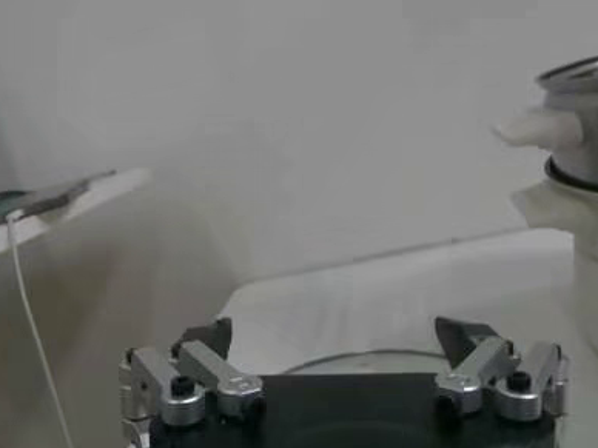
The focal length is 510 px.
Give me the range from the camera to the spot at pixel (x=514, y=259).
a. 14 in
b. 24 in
b. 24 in

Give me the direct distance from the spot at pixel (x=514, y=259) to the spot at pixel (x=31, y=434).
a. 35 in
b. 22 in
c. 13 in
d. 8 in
a. 35 in

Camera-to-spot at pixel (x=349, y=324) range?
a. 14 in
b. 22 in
b. 22 in

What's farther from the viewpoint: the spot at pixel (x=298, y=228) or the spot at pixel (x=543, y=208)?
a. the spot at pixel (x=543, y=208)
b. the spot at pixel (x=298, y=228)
b. the spot at pixel (x=298, y=228)

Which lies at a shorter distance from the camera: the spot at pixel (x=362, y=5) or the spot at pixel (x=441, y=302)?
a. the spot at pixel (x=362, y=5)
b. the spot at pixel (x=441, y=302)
b. the spot at pixel (x=441, y=302)

